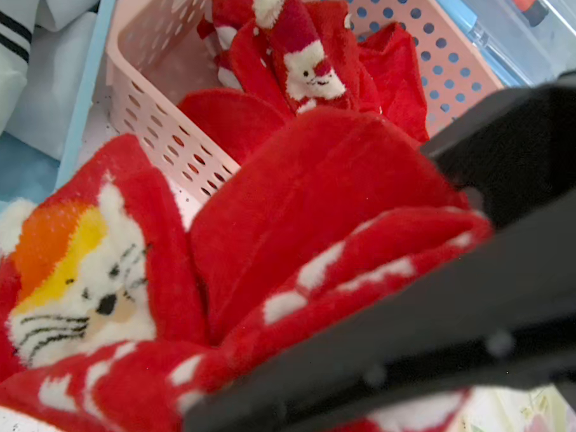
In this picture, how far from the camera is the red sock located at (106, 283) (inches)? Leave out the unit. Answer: 4.5
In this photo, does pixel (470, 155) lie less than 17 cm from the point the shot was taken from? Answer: yes
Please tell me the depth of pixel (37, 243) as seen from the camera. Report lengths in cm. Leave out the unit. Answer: 13.6
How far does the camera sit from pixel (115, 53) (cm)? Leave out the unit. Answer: 20.8
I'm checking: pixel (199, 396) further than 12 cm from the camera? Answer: no
